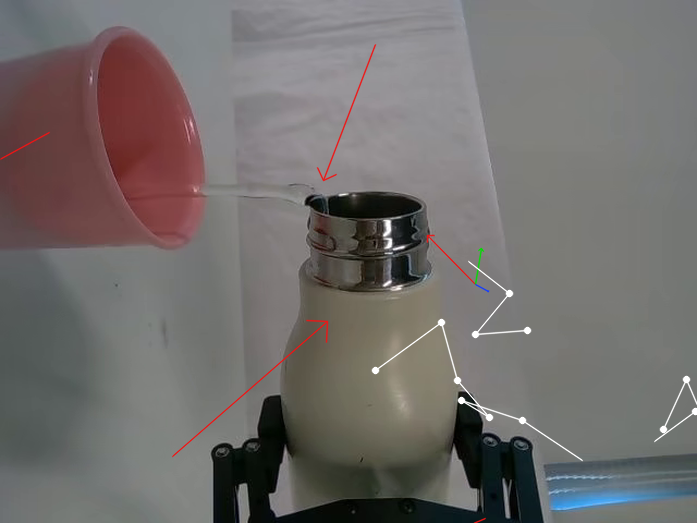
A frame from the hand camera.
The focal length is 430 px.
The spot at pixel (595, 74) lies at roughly 81.8 cm from the camera.
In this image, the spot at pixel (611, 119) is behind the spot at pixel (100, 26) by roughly 54.6 cm.
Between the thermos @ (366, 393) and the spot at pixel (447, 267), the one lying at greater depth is the spot at pixel (447, 267).
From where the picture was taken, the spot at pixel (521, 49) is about 85.6 cm away.
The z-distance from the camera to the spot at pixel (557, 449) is 68.3 cm.
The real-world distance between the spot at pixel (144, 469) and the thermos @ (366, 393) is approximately 18.0 cm.
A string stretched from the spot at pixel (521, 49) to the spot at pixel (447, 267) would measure 60.3 cm.
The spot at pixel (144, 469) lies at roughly 24.6 cm from the camera.
